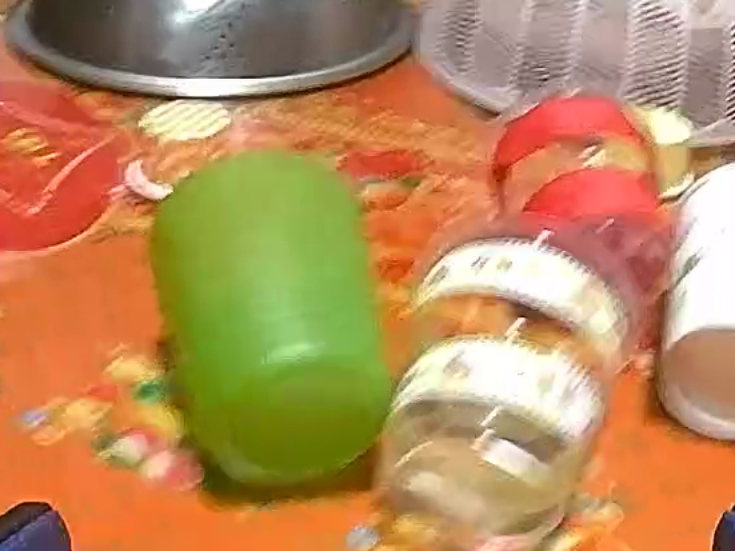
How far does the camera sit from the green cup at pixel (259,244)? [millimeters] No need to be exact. Approx. 282 millimeters.
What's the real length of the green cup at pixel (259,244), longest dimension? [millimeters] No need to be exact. Approx. 100 millimeters.
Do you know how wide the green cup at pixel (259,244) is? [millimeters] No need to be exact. Approx. 59 millimeters.
